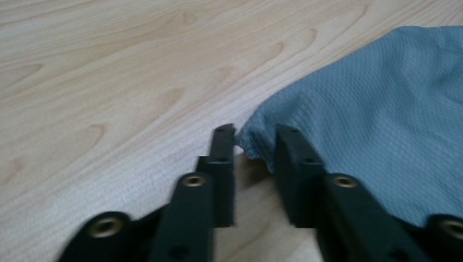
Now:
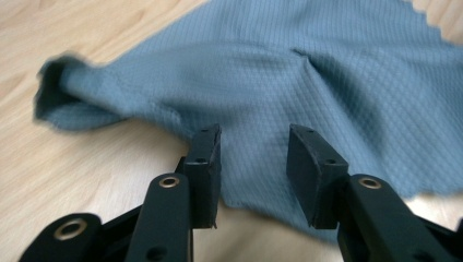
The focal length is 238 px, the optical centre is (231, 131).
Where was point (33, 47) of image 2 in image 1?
[184, 61]
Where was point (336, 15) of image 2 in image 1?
out of view
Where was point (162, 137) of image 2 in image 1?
hidden
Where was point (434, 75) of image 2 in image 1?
out of view
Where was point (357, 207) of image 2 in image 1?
on the gripper
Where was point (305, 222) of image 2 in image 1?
on the gripper
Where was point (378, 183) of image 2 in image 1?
on the gripper
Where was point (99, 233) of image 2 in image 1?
on the gripper
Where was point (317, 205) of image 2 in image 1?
on the gripper
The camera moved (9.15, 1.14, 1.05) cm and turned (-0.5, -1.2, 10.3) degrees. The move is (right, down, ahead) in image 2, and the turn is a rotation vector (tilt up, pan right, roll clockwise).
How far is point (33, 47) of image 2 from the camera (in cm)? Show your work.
In image 1: (184, 61)
Lens distortion: small
With the camera's turn undone = (184, 61) rotated by (0.5, 1.2, -10.3) degrees = (177, 68)
Disparity in x = 177 - 33 = 144 px
Pixels from centre = 177 - 231 = -54 px
Depth = (focal length × move right - pixels from centre × move ahead) / disparity = (238 × 9.15 - (-54) × 1.05) / 144 = (2177.7 - (-56.7)) / 144 = 2234.4 / 144 = 15.5 cm
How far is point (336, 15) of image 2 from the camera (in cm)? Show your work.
In image 1: out of view, so can't triangulate
Estimated depth ≈ 15.0 cm
